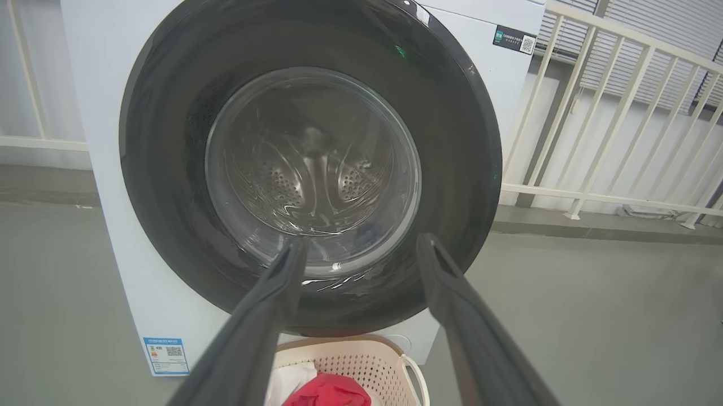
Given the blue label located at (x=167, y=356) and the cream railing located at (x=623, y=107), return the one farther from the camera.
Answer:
cream railing
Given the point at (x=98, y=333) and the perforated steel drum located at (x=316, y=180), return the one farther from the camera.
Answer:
point at (x=98, y=333)
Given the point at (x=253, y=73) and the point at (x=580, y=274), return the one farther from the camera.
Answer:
point at (x=580, y=274)
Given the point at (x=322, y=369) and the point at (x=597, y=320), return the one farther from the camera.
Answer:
point at (x=597, y=320)
